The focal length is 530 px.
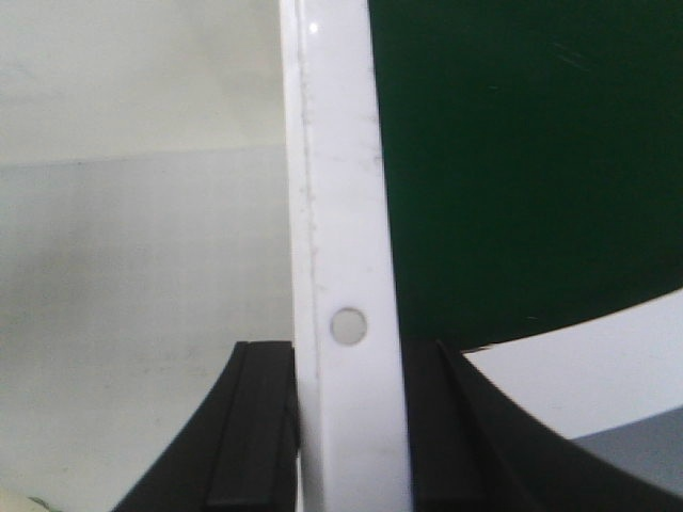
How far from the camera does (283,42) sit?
0.415ft

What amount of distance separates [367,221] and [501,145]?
0.366 m

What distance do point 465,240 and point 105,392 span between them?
0.885 ft

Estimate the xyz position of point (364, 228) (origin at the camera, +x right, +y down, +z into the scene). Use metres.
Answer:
(0.005, -0.002, 0.106)

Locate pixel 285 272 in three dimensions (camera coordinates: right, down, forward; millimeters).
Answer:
(-39, 24, 371)

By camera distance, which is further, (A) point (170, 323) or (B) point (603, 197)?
(B) point (603, 197)

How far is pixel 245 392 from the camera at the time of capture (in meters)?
0.093

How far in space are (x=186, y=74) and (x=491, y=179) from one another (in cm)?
25.2

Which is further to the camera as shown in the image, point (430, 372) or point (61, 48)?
point (61, 48)

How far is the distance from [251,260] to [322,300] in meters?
0.248

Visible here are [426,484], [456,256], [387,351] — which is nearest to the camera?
[426,484]

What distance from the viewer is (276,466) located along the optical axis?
0.254 feet

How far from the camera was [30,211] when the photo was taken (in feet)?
1.163

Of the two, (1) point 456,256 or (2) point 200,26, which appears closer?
(2) point 200,26

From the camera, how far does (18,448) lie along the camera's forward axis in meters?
0.322

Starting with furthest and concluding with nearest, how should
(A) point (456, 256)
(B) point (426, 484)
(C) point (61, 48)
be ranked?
(A) point (456, 256) → (C) point (61, 48) → (B) point (426, 484)

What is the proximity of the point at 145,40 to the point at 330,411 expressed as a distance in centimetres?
25.0

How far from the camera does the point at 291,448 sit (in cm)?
9.2

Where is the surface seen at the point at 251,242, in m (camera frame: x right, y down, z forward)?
(-0.058, 0.003, 0.341)

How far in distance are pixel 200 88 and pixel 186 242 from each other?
0.092 m

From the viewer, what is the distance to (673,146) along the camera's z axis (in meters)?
0.435

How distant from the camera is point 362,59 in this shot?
119 mm

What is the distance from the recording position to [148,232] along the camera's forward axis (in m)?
0.320
